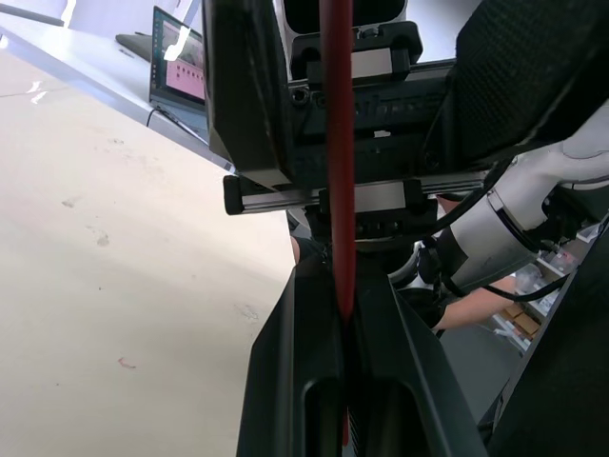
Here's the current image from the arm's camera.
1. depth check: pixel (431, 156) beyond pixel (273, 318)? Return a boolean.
true
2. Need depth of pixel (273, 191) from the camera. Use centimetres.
11.5 cm
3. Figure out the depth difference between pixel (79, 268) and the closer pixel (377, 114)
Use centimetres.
16.7 cm
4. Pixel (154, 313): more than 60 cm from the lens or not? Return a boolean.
false
